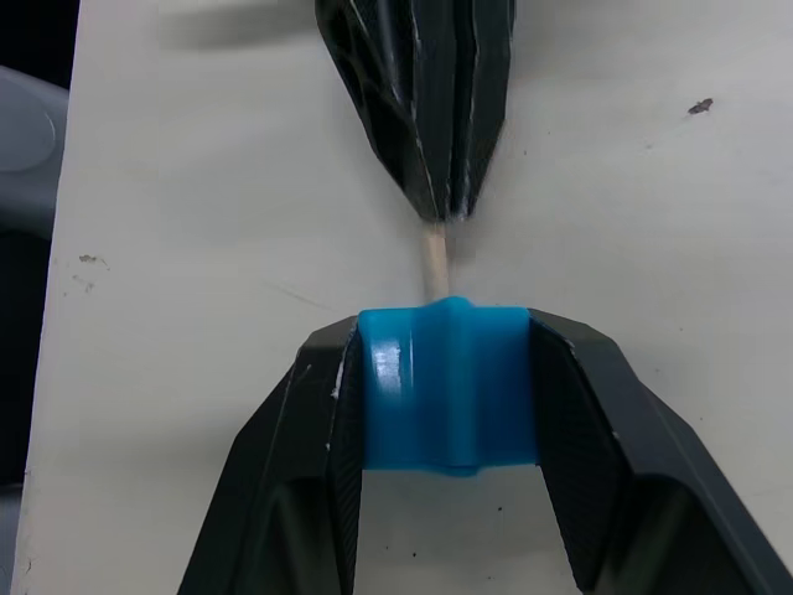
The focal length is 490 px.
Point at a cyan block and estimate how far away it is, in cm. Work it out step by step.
Position in the image: (449, 388)
Edge pixels: (445, 299), (451, 475)
Size in the image = √((451 - 445)² + (475 - 299)²) = 176 px
True size ≈ 2.9 cm
Distance = focal length · true size / size in the image = 490 · 2.9 / 176 = 8.1 cm
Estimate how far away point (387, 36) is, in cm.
8.2
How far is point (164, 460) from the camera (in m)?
0.100
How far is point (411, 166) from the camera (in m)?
0.088
